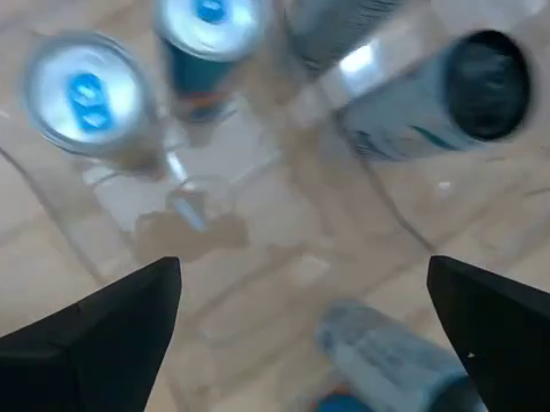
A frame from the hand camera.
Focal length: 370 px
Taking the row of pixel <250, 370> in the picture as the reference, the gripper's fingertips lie above it.
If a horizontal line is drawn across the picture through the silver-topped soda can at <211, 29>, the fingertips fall below it.
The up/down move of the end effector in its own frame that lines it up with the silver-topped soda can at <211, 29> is 0.075 metres up.
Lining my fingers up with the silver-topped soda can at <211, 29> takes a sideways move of 0.037 metres to the left.
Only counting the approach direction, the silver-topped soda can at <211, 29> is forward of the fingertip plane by 0.089 metres.
